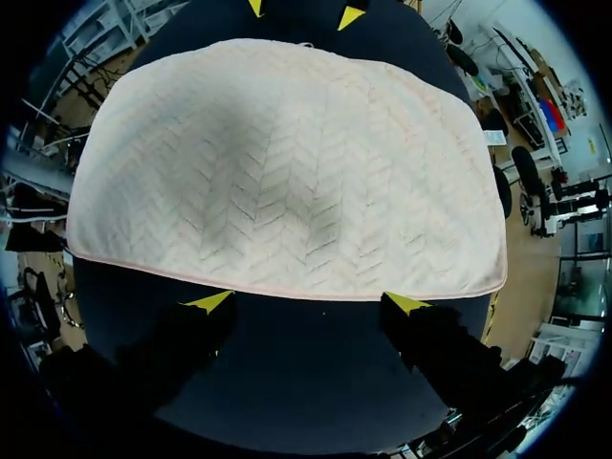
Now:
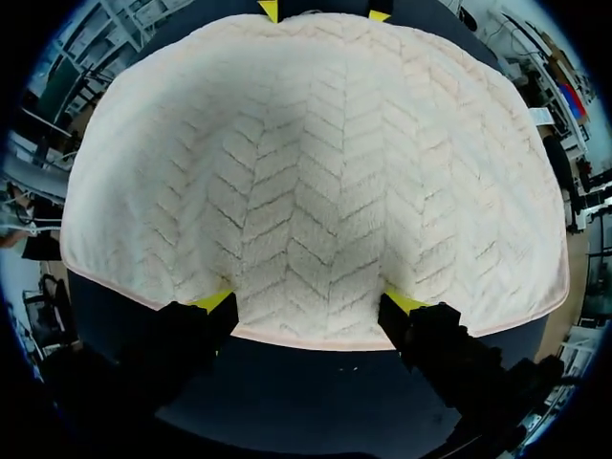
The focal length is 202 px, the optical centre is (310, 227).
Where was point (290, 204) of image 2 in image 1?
[283, 206]
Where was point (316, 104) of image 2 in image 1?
[301, 137]
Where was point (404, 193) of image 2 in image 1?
[354, 201]
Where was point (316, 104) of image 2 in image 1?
[302, 138]
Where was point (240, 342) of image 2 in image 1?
[248, 296]
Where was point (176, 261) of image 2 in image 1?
[202, 242]
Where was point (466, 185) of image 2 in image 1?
[399, 196]
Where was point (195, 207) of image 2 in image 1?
[217, 205]
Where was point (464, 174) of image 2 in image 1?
[399, 189]
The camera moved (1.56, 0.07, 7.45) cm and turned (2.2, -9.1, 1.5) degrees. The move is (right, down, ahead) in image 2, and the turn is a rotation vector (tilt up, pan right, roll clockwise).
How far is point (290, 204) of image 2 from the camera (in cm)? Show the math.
Same point in image 1: (283, 206)
Lens distortion: small
Without the rotation = (283, 206) rotated by (-2.2, 9.1, -1.5) degrees = (315, 214)
Shift in x = 315 − 290 = 25 px
Pixels from centre = 315 − 310 = 5 px
Depth = (focal length × move right − pixels from centre × move ahead) / shift = (202 × 1.56 − 5 × 7.45) / 25 = (315.12 − 37.25) / 25 = 277.87 / 25 = 11.1 cm
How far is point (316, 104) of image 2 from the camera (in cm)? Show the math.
Same point in image 1: (302, 138)
Lens distortion: too large to triangulate
Depth ≈ 12.3 cm
